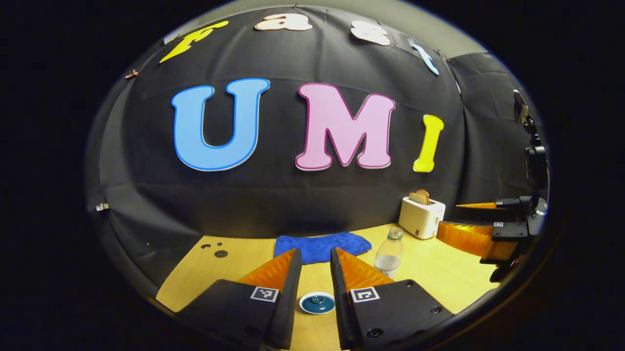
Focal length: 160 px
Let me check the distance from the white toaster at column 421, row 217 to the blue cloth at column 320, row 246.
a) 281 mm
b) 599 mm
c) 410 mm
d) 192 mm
c) 410 mm
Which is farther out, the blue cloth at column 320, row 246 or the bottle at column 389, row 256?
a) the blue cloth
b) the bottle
a) the blue cloth
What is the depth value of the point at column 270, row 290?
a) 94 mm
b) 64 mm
b) 64 mm
